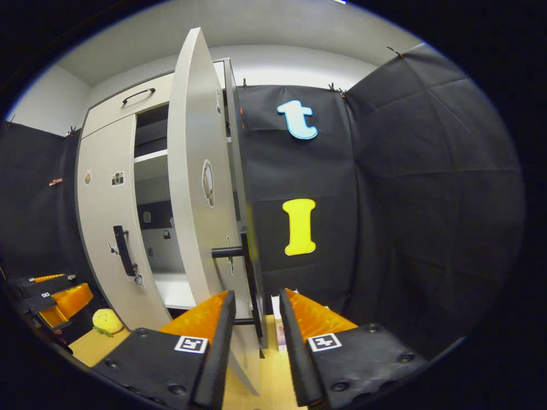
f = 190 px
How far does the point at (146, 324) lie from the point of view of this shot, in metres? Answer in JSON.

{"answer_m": 0.294}

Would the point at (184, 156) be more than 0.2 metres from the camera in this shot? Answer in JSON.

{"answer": false}

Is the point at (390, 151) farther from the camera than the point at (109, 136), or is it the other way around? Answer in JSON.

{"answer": "point at (390, 151)"}

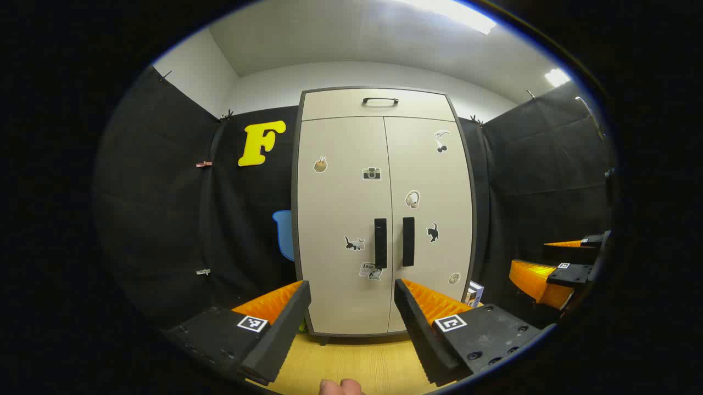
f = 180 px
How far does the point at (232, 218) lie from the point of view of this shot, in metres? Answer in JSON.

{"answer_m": 0.811}

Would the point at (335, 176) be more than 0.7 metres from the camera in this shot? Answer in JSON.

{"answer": false}

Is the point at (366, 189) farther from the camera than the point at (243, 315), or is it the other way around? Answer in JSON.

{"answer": "point at (366, 189)"}

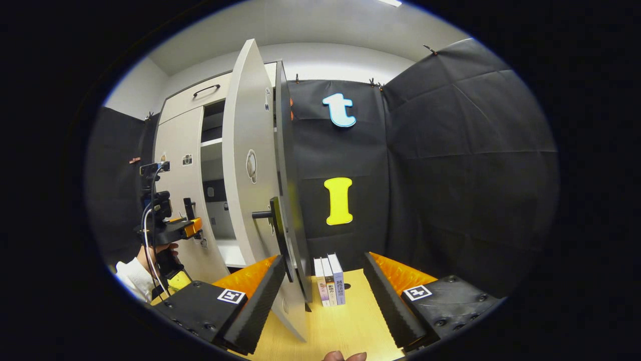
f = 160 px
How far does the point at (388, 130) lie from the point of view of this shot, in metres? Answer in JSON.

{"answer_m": 0.824}

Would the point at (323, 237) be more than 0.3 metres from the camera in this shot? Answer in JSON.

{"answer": true}

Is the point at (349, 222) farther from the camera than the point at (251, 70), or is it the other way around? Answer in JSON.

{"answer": "point at (349, 222)"}

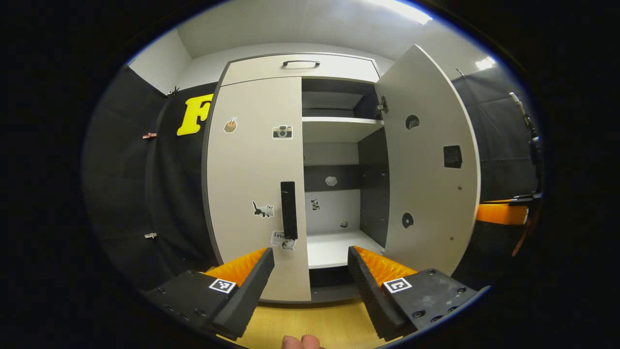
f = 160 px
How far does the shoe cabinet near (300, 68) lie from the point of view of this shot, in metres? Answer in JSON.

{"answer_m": 0.369}

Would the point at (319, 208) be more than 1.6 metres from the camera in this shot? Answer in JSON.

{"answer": false}

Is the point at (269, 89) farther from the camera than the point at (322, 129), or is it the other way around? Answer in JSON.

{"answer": "point at (322, 129)"}

